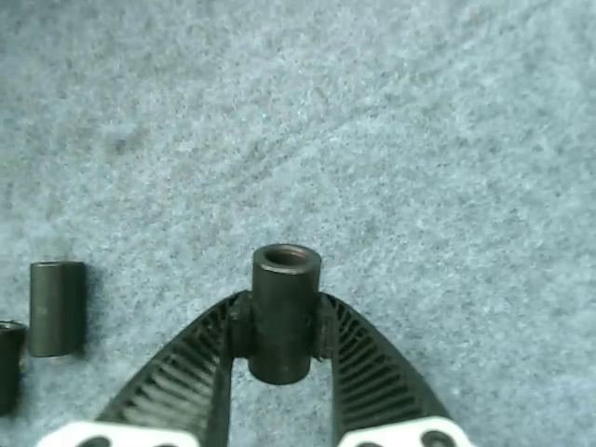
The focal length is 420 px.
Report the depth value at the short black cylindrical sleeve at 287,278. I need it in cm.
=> 10.3 centimetres
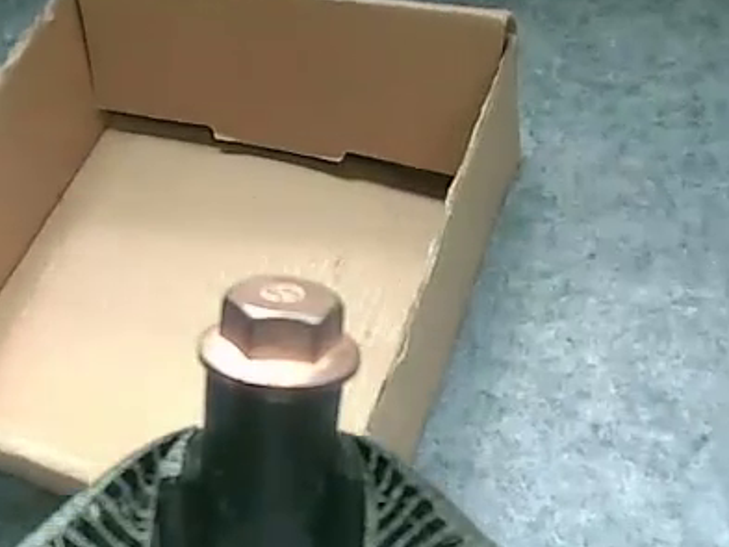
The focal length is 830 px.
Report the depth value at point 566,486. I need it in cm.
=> 21.6 centimetres
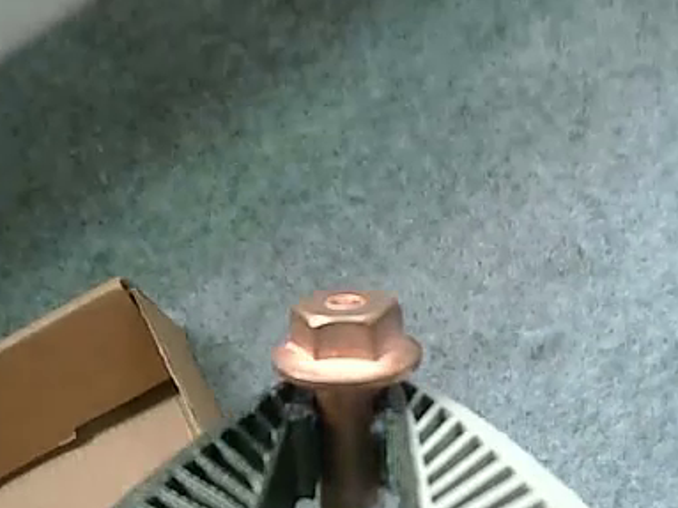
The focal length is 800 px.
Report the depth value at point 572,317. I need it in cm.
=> 31.2 centimetres
